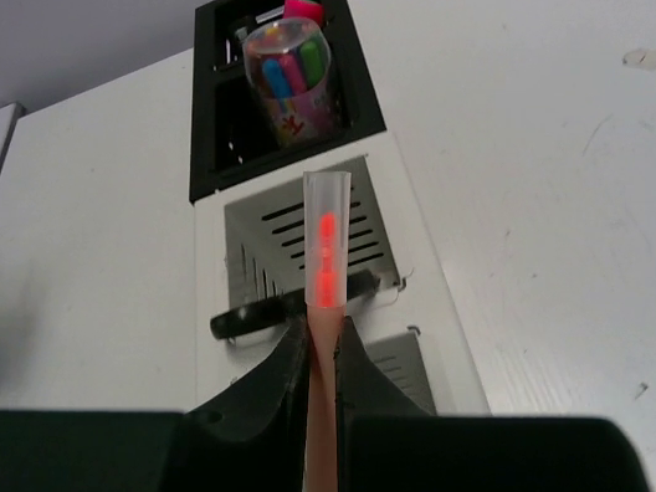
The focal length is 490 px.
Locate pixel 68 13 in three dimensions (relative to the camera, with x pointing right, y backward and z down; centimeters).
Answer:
(-30.0, -58.7, -27.0)

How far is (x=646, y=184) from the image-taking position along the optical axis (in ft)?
1.045

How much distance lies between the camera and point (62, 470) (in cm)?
3.1

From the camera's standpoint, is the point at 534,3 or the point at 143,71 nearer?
the point at 534,3

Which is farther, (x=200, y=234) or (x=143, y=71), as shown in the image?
(x=143, y=71)

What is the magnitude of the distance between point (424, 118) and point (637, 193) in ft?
0.577

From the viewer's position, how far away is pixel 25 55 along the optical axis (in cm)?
61.8

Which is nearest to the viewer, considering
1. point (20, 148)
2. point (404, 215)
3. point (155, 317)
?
point (404, 215)

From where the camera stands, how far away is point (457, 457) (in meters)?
0.031

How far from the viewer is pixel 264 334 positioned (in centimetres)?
19.3

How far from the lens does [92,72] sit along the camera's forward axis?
645 mm

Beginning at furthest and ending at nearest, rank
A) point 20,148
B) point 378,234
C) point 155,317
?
point 20,148 > point 155,317 > point 378,234

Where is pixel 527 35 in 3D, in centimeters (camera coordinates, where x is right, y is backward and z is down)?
(17.8, -43.4, -18.7)

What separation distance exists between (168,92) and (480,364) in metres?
0.462

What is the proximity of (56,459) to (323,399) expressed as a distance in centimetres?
10.7

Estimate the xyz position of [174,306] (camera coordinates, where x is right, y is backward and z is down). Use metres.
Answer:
(-0.123, -0.392, 0.048)

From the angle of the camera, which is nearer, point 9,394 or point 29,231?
point 9,394

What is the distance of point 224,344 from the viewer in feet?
0.650

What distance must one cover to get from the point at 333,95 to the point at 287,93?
0.026 meters

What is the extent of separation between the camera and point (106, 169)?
20.63 inches

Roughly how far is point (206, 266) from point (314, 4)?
0.207 m

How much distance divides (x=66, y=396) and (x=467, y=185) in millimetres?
348

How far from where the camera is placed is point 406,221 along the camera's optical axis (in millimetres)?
203
